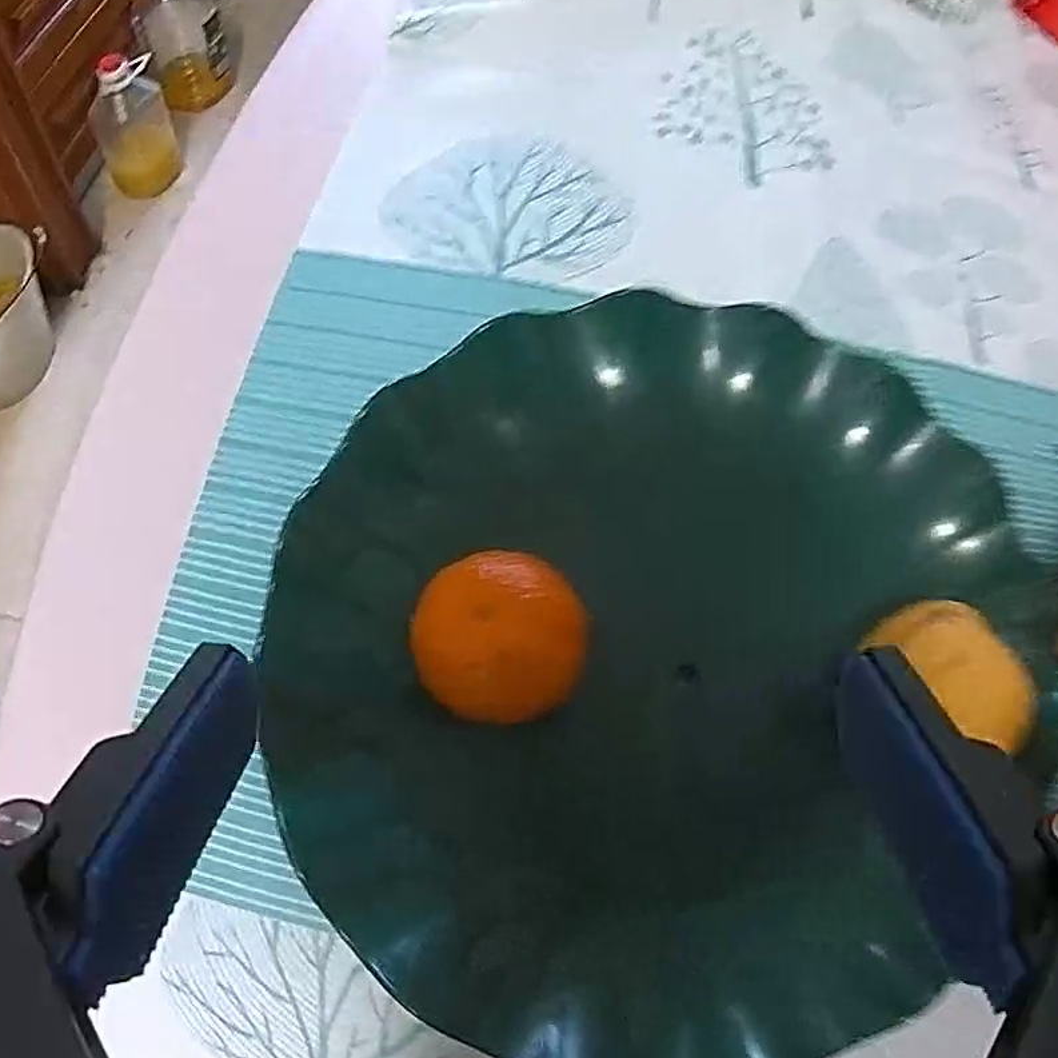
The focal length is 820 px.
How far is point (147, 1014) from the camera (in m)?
0.173
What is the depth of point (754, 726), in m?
0.222
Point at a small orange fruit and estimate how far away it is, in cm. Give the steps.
Location: (494, 626)
Edge pixels: (409, 628), (586, 645)
Span in the image = √((586 - 409)² + (645 - 628)²) = 178 px
True span ≈ 4.5 cm
Distance = focal length · true span / span in the image = 820 · 4.5 / 178 = 20.7 cm
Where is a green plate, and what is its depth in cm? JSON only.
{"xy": [635, 890], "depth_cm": 19.9}
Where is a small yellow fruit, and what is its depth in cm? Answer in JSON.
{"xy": [977, 679], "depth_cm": 18.4}
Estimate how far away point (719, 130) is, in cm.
35.4
